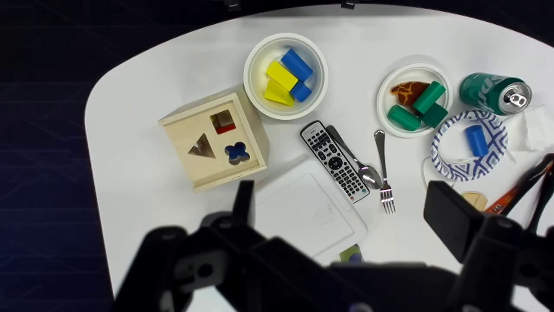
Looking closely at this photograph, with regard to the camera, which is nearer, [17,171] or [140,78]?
[140,78]

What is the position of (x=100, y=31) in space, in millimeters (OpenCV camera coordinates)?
(-795, -557, 1407)

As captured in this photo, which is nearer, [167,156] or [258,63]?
[258,63]

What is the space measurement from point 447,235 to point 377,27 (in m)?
0.56

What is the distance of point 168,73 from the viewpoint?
630 mm

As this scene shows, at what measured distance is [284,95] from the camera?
62.3 cm

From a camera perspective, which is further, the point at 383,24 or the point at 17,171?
the point at 17,171

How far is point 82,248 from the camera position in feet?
5.88

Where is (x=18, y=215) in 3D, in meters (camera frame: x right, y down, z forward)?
(-1.423, 0.315, 1.728)

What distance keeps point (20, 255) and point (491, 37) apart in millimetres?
2384

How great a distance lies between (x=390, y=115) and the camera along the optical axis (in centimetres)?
64.0

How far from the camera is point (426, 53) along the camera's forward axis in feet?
2.04

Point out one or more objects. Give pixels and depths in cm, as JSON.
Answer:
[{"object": "white plate", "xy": [383, 102], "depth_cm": 64.1}, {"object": "bottle", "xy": [352, 255], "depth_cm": 72.5}, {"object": "patterned bowl", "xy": [497, 143], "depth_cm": 65.2}]

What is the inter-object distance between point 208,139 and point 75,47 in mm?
1286

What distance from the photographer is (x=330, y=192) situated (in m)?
0.59

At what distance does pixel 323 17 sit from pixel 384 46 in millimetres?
130

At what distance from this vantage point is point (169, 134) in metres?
0.53

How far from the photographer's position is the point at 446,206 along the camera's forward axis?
5.47 inches
